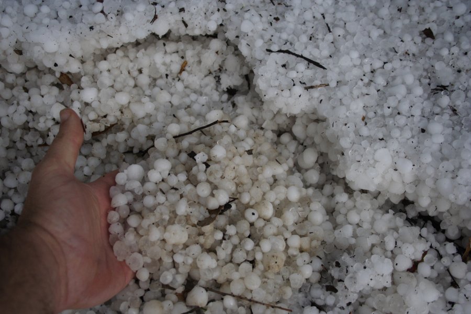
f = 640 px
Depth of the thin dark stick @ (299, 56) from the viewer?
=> The camera is 70.9cm from the thin dark stick @ (299, 56).
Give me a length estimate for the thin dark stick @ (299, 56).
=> It's 7.0cm long.
